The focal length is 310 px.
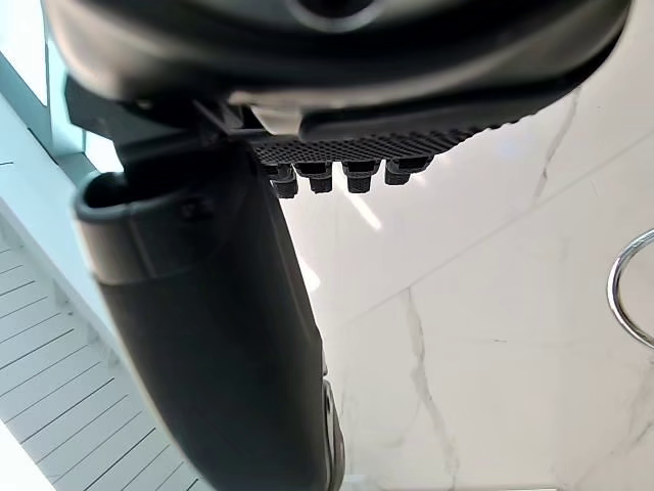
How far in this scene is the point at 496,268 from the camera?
0.687 meters

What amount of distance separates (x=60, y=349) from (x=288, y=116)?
137.9 centimetres

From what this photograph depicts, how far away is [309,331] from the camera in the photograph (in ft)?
0.240

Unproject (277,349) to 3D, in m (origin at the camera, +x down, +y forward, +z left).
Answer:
(0.020, 0.065, 0.011)

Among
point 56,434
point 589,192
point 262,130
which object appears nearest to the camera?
point 262,130

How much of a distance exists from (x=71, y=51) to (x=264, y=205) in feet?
0.116

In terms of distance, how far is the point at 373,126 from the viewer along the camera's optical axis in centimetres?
6.0

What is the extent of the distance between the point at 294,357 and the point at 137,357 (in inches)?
1.18

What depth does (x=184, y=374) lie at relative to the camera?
5.7 cm

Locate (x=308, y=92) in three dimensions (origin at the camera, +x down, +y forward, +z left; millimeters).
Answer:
(-26, 52, 4)

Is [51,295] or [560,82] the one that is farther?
[51,295]

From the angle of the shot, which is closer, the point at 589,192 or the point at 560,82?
the point at 560,82

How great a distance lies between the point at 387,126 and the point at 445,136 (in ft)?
0.051

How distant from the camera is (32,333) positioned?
1015 millimetres

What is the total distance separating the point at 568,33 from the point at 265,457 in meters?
0.093

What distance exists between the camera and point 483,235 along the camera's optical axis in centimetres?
68.0

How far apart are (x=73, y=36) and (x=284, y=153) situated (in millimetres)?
47

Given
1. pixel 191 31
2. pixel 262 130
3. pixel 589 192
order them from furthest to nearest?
pixel 589 192, pixel 262 130, pixel 191 31

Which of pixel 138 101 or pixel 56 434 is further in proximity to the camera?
pixel 56 434

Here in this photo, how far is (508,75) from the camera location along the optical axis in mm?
49

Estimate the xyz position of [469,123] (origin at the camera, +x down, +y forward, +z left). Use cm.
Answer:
(-2.5, 6.0, -2.7)

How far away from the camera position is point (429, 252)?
0.760 meters

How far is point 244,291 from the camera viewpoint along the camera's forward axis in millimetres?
58
